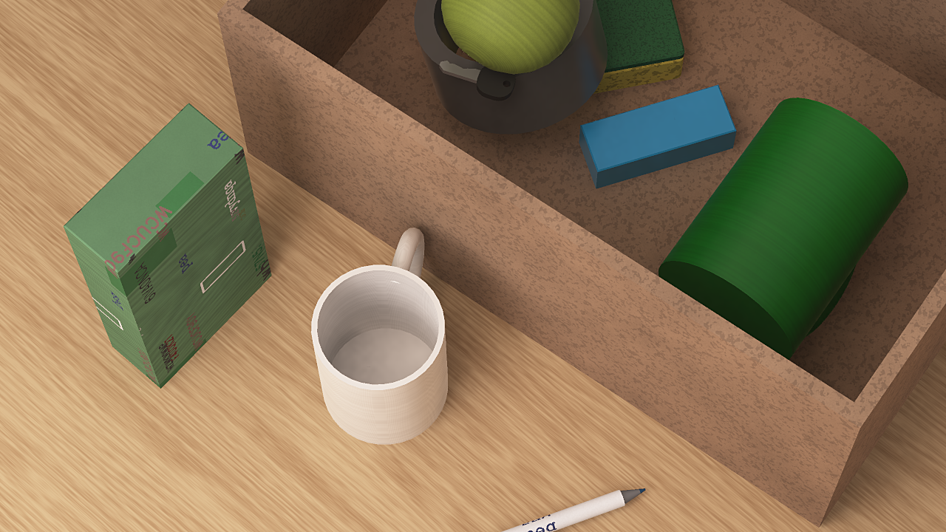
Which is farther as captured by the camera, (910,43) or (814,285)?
(910,43)

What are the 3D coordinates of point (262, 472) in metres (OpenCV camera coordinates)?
(-0.113, 0.111, 1.389)

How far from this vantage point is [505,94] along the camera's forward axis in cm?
134.9

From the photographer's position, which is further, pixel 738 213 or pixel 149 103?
pixel 149 103

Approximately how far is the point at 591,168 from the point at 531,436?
156 millimetres

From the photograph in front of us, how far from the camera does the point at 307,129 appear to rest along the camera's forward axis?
4.466 ft

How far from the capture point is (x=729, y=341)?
4.047ft

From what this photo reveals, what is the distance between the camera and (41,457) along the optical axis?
139.4cm

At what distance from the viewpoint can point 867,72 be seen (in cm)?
147.0

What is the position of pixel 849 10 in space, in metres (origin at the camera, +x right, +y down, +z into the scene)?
(0.210, -0.142, 1.447)

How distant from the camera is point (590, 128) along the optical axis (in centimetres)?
143.2

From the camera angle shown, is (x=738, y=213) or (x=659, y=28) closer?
(x=738, y=213)

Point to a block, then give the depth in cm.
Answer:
[657,136], 143.0 cm

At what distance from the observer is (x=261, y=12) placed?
1328 millimetres

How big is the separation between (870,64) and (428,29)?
26.3 centimetres

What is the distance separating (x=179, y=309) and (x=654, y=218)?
10.74 inches

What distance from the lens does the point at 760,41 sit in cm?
147.8

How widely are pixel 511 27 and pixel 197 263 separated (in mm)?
200
